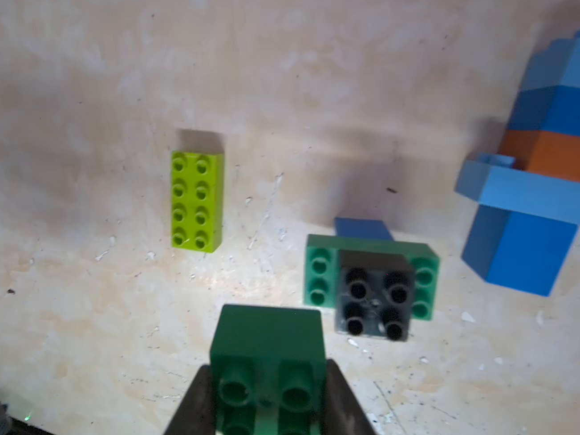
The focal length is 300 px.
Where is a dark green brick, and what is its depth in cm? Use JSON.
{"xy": [268, 340], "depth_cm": 8.4}
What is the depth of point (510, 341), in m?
0.20
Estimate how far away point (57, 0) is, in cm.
21.3
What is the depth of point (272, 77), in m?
0.20
